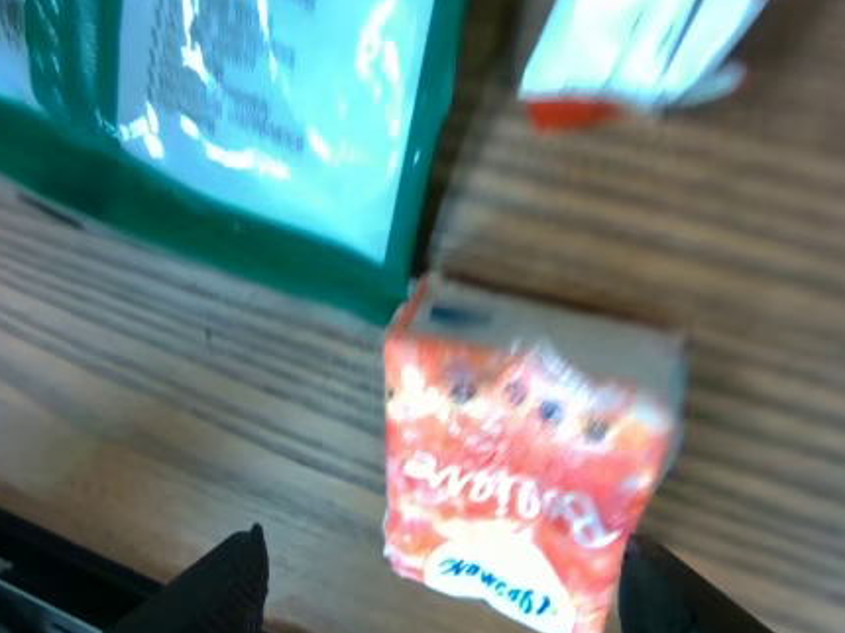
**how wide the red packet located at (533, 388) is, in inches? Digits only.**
2

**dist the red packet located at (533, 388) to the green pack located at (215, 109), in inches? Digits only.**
3

